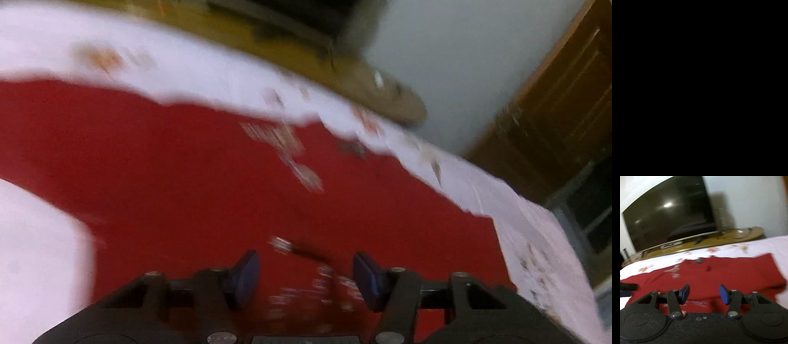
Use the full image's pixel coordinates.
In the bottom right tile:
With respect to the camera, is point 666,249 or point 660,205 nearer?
point 660,205

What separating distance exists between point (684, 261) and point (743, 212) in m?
0.94

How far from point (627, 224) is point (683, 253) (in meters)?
1.14

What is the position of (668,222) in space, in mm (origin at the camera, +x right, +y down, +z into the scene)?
(-369, -401, 907)

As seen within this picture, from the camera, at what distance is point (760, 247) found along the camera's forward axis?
1.300 ft

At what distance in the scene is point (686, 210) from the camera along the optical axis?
82.9cm

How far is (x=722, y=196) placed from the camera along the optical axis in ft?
2.98

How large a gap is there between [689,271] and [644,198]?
42.23 inches

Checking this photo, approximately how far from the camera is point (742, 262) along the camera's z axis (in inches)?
11.95

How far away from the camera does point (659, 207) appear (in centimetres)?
83.2

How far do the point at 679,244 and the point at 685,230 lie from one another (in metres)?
0.20

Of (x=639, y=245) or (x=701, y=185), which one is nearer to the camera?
(x=701, y=185)

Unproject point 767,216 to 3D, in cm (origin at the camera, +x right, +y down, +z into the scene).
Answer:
(75.9, -53.3, 88.7)

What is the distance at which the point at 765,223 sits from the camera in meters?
0.93

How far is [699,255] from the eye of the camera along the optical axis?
473mm

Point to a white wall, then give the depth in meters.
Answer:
(746, 201), 0.880 meters

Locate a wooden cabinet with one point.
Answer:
[733,238]

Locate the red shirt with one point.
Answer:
[726,274]

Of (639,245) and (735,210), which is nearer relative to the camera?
(735,210)

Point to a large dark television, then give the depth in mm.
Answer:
(668, 215), 869 mm

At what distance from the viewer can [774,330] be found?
0.103 ft
